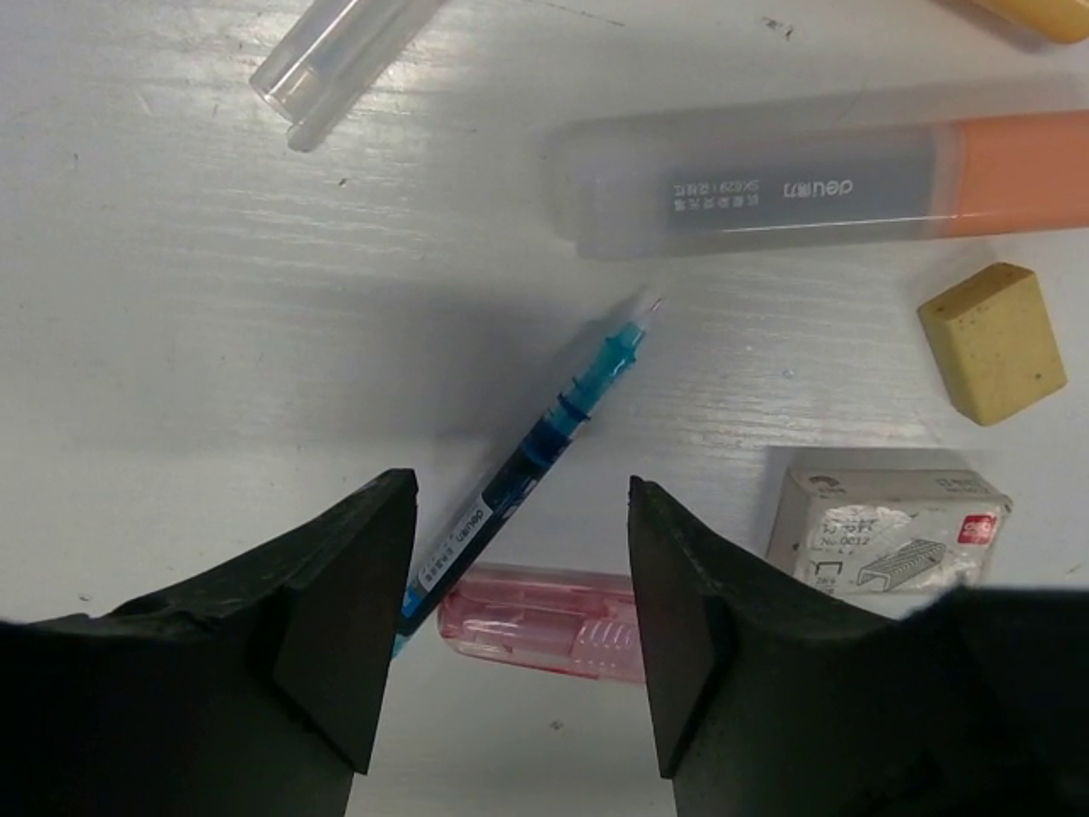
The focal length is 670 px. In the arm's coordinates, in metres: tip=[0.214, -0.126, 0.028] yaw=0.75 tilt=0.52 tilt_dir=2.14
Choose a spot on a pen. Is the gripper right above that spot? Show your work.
Pen: pixel (485, 514)
Spot straight below the gripper: (514, 461)
Offset right in the picture ≈ -0.007 m
Offset up in the picture ≈ -0.015 m
Picture right, in the arm's axes = (cos(yaw), sin(yaw)) = (cos(0.75), sin(0.75)) = (0.732, 0.682)
Picture up, in the arm's axes = (-sin(yaw), cos(yaw)) = (-0.682, 0.732)
Move = offset right × picture right + offset up × picture up = -0.007 × (0.732, 0.682) + (-0.015) × (-0.682, 0.732) = (0.005, -0.016) m
Goal = tip + move = (0.214, -0.126) + (0.005, -0.016) = (0.219, -0.142) m
Length of the move = √(0.005² + (-0.016)²) = 0.017 m
Lined up (within 0.02 m)? 0.017 < 0.02, so yes
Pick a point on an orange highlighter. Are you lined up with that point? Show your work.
Orange highlighter: pixel (674, 191)
Spot straight below the gripper: (514, 461)
Offset right in the picture ≈ 0.035 m
Offset up in the picture ≈ 0.062 m
Picture right, in the arm's axes = (cos(yaw), sin(yaw)) = (cos(0.75), sin(0.75)) = (0.732, 0.682)
Picture up, in the arm's axes = (-sin(yaw), cos(yaw)) = (-0.682, 0.732)
Move = offset right × picture right + offset up × picture up = 0.035 × (0.732, 0.682) + 0.062 × (-0.682, 0.732) = (-0.017, 0.069) m
Goal = tip + move = (0.214, -0.126) + (-0.017, 0.069) = (0.197, -0.057) m
Length of the move = √((-0.017)² + 0.069²) = 0.071 m
Lined up (within 0.02 m)? 0.071 ≥ 0.02, so no
